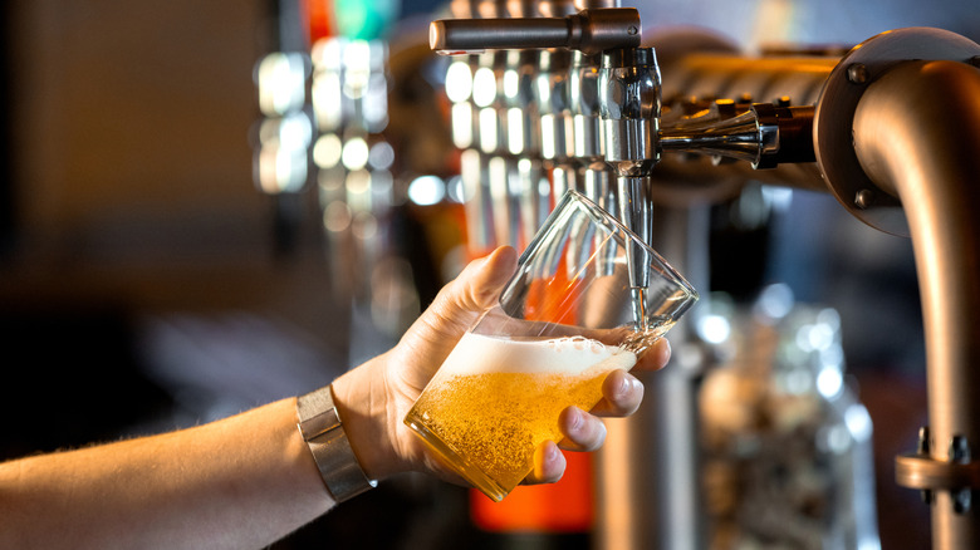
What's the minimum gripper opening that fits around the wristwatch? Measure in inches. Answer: about 0.8 inches
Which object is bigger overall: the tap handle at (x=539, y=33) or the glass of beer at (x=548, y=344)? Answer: the glass of beer
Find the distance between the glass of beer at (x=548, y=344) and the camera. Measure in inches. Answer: about 27.0 inches
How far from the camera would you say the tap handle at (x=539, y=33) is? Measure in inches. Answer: about 24.8 inches
